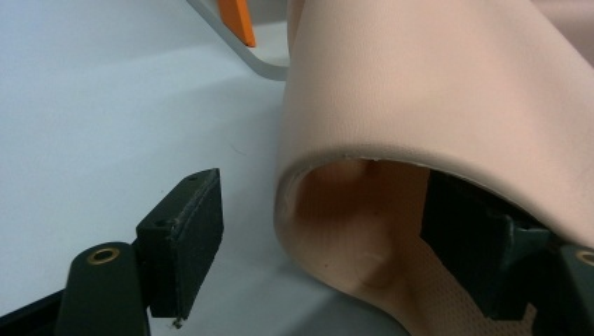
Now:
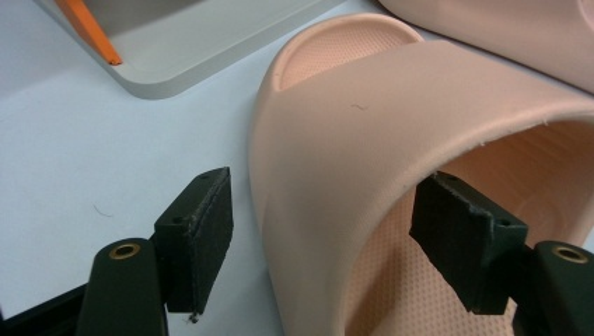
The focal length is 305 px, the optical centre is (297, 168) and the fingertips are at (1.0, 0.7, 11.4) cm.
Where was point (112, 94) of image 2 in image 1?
[239, 68]
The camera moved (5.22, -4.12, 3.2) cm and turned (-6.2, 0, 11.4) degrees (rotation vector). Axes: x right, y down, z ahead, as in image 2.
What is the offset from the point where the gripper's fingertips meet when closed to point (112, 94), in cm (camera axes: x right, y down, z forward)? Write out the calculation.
Match in image 1: (239, 68)
Lens distortion: small
Corrected for the turn = (239, 68) rotated by (6.2, 0, -11.4) degrees = (214, 44)
Disparity in x = 214 - 112 = 102 px
Pixels from centre = 214 - 297 = -83 px
Depth = (focal length * move right - pixels from centre * move ahead) / disparity = (305 * 5.22 - (-83) * 3.2) / 102 = (1592.1 - (-265.6)) / 102 = 1857.7 / 102 = 18.2 cm
Right of the camera = (x - centre x) * depth / focal length = (112 - 297) * 18.2 / 305 = -11.0 cm
Down from the camera = (y - centre y) * depth / focal length = (94 - 168) * 18.2 / 305 = -4.4 cm
Offset = (right, down, depth) - fingertips = (-11.0, -4.4, 18.2) - (1.0, 0.7, 11.4) = (-12.0, -5.1, 6.8) cm
Between the fingers? no
